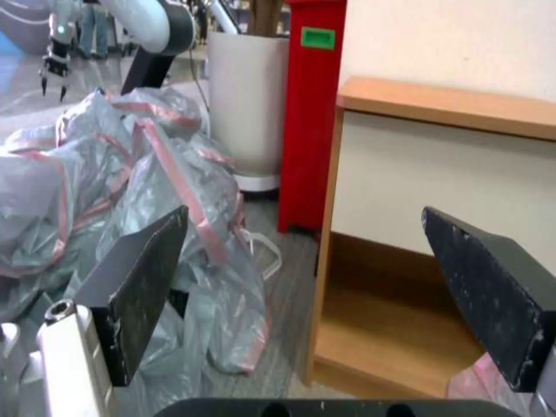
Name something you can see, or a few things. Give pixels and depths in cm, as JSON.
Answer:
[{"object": "red bin", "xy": [318, 38], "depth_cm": 79.5}]

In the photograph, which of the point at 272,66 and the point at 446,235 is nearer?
the point at 446,235

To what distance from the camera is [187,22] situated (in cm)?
114.8

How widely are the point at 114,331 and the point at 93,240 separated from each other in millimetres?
578

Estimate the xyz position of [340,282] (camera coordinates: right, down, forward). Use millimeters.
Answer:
(160, 142, 713)

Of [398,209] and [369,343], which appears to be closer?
[398,209]

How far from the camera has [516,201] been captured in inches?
14.25

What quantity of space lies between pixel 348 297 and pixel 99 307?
25.63 inches

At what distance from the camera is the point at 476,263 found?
0.089m

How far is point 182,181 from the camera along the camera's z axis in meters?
0.573

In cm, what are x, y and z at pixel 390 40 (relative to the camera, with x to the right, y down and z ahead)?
(25.2, -27.8, 62.7)

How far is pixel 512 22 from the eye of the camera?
1.824 feet

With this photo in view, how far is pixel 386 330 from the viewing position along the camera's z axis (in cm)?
60.0

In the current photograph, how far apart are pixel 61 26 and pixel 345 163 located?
119.0 cm

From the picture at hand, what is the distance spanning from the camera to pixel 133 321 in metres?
0.083

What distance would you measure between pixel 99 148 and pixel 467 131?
74.4cm

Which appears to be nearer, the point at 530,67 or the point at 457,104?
the point at 457,104

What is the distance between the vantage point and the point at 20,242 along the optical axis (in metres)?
0.470
